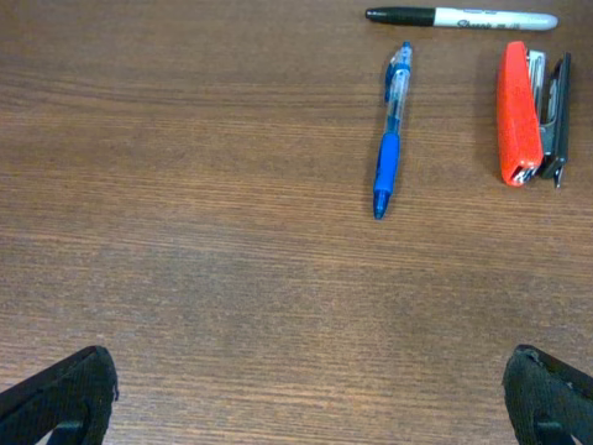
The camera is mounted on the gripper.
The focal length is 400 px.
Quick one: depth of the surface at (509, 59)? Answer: 24.7 cm
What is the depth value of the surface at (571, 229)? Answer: 21.1 cm
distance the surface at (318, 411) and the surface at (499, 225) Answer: 13.8 cm
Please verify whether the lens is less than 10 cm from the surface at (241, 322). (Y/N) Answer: N
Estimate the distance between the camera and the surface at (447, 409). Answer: 17.8 cm
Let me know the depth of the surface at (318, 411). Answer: 18.4 cm
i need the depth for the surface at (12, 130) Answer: 28.5 cm
